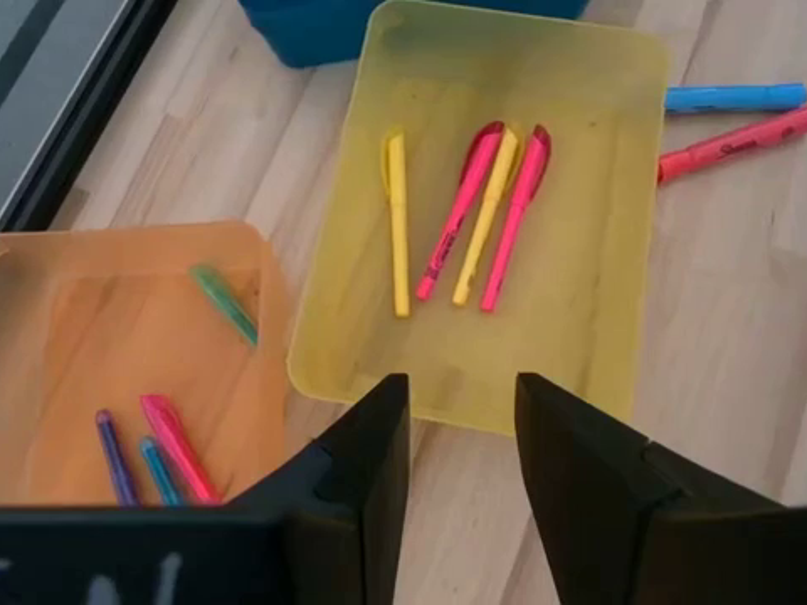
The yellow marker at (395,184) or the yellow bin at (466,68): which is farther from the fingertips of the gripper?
yellow bin
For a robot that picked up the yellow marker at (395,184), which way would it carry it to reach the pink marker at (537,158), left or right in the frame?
right
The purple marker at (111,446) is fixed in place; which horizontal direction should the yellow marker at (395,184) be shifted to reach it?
left
